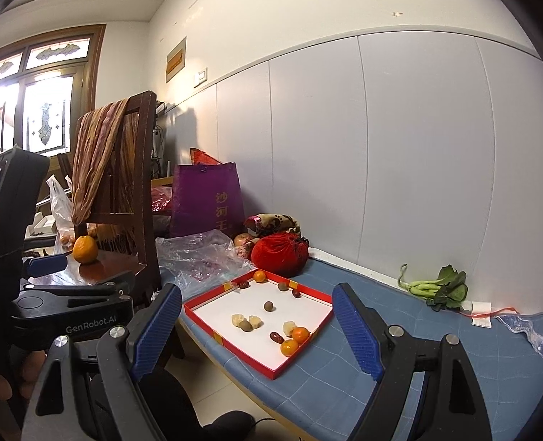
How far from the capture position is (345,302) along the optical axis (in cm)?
10.6

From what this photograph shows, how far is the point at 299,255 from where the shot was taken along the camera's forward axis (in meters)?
0.640

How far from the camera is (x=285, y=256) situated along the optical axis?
24.78 inches

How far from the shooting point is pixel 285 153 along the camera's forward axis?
0.804 metres

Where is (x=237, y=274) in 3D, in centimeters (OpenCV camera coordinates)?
(-9.7, 15.4, 61.0)

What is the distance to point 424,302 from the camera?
0.470 metres

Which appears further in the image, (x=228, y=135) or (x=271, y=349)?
(x=228, y=135)

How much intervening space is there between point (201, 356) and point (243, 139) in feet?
3.069

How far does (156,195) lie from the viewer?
0.870 meters

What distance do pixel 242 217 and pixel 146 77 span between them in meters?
2.320

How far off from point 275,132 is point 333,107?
26.9cm

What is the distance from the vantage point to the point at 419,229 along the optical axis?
51.8cm

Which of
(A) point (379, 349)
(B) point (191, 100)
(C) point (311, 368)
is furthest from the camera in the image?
(B) point (191, 100)

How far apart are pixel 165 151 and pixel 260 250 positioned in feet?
4.851

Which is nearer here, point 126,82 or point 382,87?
point 382,87

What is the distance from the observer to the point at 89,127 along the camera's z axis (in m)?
0.487

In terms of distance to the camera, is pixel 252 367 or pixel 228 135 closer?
pixel 252 367

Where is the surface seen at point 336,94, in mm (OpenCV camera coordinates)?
(211, -396, 595)

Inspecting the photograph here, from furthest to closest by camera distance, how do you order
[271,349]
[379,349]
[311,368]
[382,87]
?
[382,87]
[271,349]
[311,368]
[379,349]

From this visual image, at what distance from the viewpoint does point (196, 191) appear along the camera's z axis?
0.680 m

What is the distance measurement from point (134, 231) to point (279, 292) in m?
0.426

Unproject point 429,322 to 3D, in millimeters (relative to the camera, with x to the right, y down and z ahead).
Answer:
(395, 245, 396)

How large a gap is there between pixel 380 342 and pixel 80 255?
71.3 centimetres
